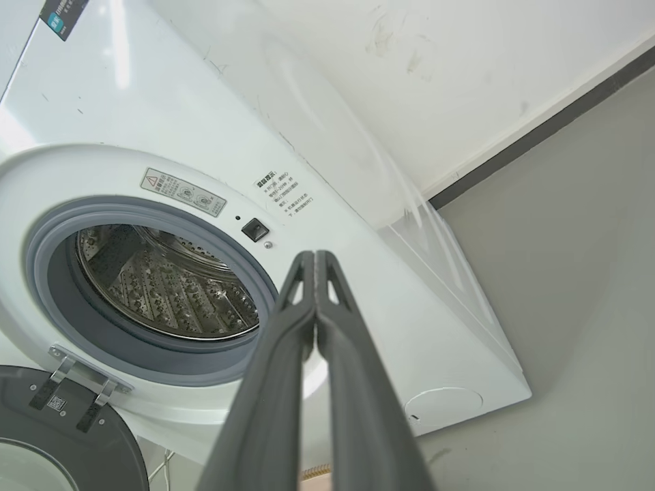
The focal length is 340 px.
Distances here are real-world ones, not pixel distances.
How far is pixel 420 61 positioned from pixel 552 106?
1.104 feet

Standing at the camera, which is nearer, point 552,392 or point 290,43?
point 552,392

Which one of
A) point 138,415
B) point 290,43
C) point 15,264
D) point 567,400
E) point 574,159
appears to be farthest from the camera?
point 574,159

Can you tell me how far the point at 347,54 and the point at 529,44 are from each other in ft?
1.331

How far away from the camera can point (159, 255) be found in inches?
32.35

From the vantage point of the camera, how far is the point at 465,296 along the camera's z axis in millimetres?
513

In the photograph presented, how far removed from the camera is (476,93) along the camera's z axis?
0.817 meters

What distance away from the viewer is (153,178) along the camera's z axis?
1.064ft

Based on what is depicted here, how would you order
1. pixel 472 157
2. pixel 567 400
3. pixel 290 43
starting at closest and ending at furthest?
pixel 567 400 < pixel 290 43 < pixel 472 157

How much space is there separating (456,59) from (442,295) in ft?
2.088

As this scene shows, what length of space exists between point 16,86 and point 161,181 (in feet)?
0.449

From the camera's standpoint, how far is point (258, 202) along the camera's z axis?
0.315 meters

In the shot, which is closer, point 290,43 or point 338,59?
point 290,43

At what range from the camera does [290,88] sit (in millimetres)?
408

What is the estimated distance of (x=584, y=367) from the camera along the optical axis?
19.66 inches

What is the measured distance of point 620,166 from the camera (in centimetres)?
67.3

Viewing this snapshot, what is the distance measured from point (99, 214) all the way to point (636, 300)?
2.403 feet

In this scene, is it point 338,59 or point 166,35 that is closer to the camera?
point 166,35

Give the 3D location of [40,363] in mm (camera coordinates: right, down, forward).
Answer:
(-450, 185, 492)

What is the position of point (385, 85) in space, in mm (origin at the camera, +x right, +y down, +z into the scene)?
(141, -391, 820)

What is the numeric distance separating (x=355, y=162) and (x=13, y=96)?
362 millimetres

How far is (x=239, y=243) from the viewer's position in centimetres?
37.0

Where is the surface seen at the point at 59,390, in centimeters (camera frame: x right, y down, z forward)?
(-40.2, 21.8, 47.3)
